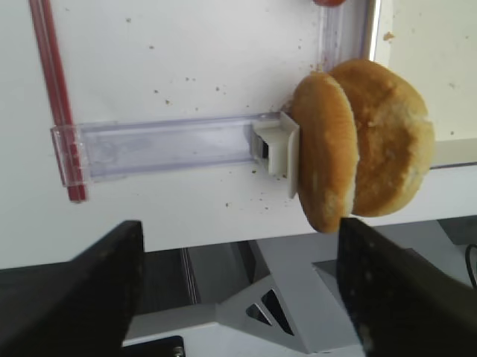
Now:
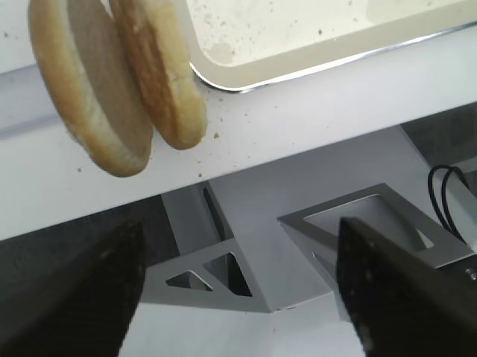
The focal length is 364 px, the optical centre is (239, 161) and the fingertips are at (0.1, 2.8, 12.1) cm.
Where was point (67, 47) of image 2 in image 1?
[354, 142]
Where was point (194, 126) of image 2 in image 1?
[399, 206]
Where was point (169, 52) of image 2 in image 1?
[420, 156]
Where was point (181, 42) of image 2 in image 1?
[430, 150]
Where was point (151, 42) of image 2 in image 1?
[393, 141]
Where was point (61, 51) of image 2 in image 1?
[351, 145]
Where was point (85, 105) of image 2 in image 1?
[349, 183]
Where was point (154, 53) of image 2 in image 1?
[391, 149]
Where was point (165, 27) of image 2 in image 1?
[424, 138]
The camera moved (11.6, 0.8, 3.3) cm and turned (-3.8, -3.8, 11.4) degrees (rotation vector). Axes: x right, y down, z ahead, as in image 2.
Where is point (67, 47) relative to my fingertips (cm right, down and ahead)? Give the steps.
Match in image 1: (354, 142)
Lens distortion: small
With the camera's turn undone = (354, 142) rotated by (3.8, 3.8, -11.4) degrees = (373, 92)
Parallax in x = 373 − 67 = 306 px
Pixels from centre = 373 − 239 = 134 px
Depth = (focal length × move right − pixels from centre × move ahead) / parallax = (364 × 11.6 − 134 × 3.3) / 306 = (4222.4 − 442.2) / 306 = 3780.2 / 306 = 12.4 cm
Right of the camera = (x − centre x) × depth / focal length = (67 − 239) × 12.4 / 364 = -5.9 cm
Down from the camera = (y − centre y) × depth / focal length = (47 − 161) × 12.4 / 364 = -3.9 cm
From the fingertips = (right, down, depth) − fingertips = (-5.9, -3.9, 12.4) − (0.1, 2.8, 12.1) = (-6.0, -6.7, 0.3) cm
Between the fingers? no
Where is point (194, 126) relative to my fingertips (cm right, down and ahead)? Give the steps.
Match in image 1: (399, 206)
Lens distortion: small
With the camera's turn undone = (399, 206) rotated by (3.8, 3.8, -11.4) degrees = (432, 147)
Parallax in x = 432 − 194 = 238 px
Pixels from centre = 432 − 239 = 193 px
Depth = (focal length × move right − pixels from centre × move ahead) / parallax = (364 × 11.6 − 193 × 3.3) / 238 = (4222.4 − 636.9) / 238 = 3585.5 / 238 = 15.1 cm
Right of the camera = (x − centre x) × depth / focal length = (194 − 239) × 15.1 / 364 = -1.9 cm
Down from the camera = (y − centre y) × depth / focal length = (126 − 161) × 15.1 / 364 = -1.5 cm
From the fingertips = (right, down, depth) − fingertips = (-1.9, -1.5, 15.1) − (0.1, 2.8, 12.1) = (-2.0, -4.3, 3.0) cm
Between the fingers? no
